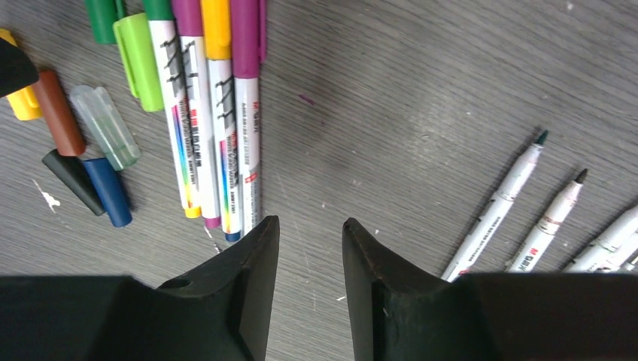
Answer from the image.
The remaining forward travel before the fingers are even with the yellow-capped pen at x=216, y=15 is 5.4 centimeters.
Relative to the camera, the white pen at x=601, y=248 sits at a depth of 16.9 centimeters.
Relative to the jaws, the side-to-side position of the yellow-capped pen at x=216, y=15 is 3.7 centimeters to the left.
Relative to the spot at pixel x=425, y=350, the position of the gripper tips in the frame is higher.
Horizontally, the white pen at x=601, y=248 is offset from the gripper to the right.
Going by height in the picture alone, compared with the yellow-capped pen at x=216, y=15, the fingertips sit lower.
